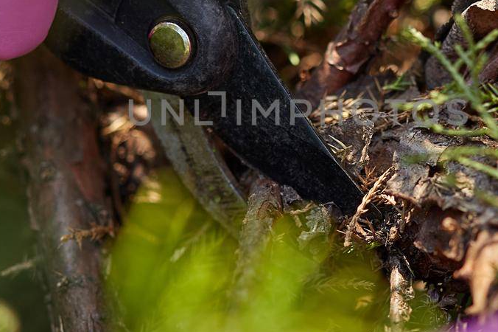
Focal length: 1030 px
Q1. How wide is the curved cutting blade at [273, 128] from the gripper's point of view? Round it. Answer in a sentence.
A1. Width-wise, the curved cutting blade at [273, 128] comes in at 2 centimeters.

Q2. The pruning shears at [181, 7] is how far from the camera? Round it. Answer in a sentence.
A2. As far as I can tell, the pruning shears at [181, 7] are 28 centimeters from the camera.

